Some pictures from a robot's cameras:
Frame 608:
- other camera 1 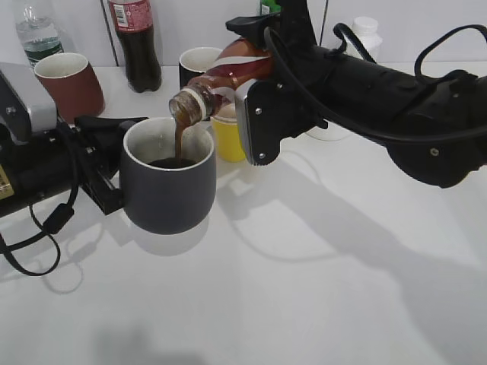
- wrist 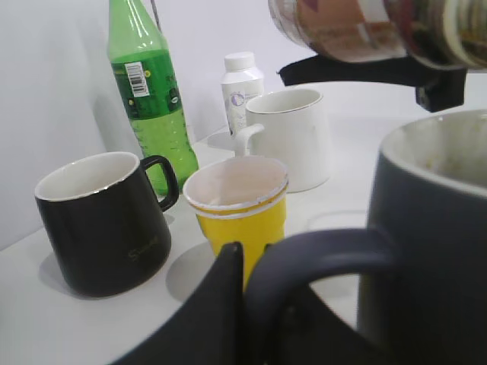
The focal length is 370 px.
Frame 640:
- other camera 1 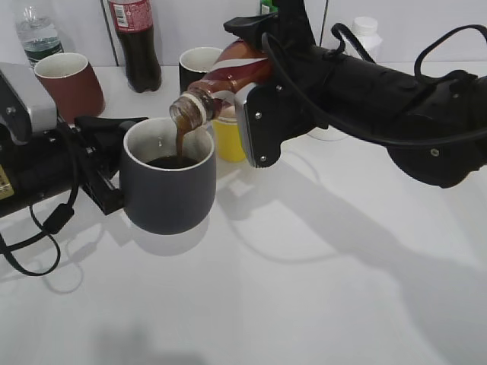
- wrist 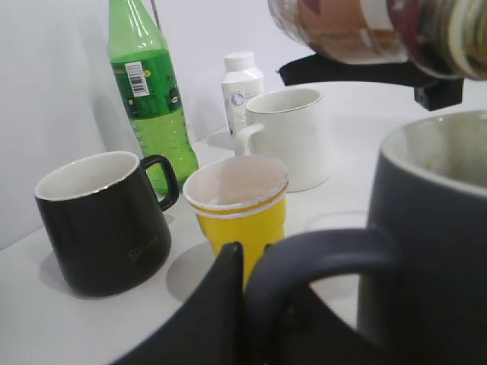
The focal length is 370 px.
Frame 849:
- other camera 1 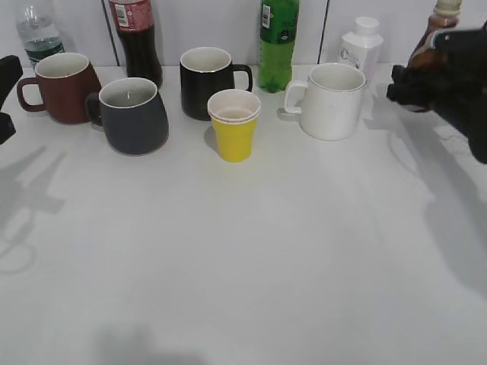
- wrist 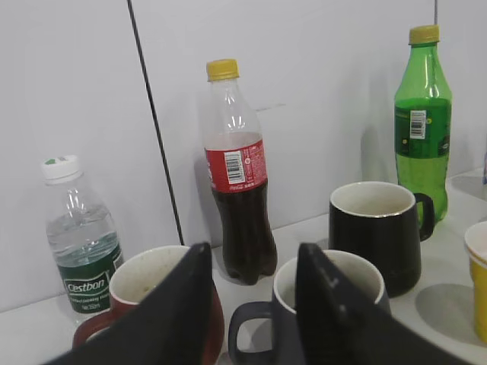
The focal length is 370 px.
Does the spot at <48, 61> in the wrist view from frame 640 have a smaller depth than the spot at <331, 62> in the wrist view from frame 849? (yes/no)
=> yes
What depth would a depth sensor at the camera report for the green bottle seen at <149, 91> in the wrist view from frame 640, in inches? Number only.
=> 15.1
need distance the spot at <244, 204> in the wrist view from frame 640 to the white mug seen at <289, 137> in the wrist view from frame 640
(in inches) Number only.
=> 6.3
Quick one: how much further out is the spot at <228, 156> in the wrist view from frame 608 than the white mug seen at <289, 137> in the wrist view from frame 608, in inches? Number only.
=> 5.6
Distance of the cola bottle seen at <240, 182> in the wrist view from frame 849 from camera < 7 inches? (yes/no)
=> no
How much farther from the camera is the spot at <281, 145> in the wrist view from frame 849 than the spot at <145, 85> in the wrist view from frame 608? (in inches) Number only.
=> 4.6
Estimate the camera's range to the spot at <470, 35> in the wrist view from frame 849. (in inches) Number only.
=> 22.2
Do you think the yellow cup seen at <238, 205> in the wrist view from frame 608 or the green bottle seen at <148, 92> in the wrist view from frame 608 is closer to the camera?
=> yellow cup
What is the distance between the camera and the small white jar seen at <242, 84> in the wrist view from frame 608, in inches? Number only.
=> 19.5
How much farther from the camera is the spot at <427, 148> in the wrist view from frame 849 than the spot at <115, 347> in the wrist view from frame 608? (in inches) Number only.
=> 7.6
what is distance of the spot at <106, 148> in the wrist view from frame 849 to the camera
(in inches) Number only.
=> 17.0
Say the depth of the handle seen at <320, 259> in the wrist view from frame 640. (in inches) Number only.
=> 2.8
